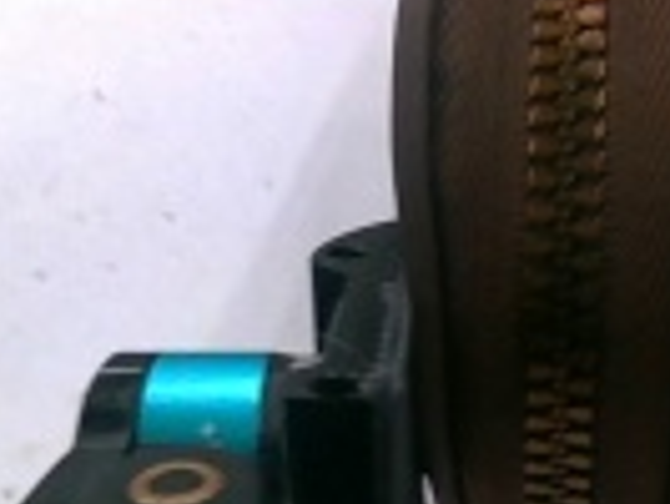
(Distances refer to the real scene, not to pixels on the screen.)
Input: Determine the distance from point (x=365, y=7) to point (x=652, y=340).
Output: about 394 millimetres
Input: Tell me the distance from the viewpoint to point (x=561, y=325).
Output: about 84 millimetres
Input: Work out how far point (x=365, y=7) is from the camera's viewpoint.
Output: about 461 millimetres
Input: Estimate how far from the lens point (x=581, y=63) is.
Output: about 80 millimetres
